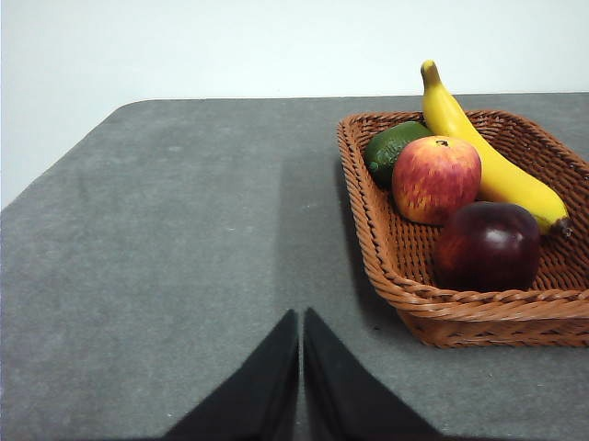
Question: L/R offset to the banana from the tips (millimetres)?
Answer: 166 to the right

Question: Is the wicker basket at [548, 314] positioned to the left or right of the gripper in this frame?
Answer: right

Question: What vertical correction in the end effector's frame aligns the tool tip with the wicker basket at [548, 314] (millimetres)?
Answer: 44 down

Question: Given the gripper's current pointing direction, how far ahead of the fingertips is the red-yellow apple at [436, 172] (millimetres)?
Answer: 207

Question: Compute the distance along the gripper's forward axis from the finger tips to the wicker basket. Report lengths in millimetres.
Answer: 71

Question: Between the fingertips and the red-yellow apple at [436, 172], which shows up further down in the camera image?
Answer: the fingertips

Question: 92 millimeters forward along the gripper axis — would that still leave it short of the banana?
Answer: yes

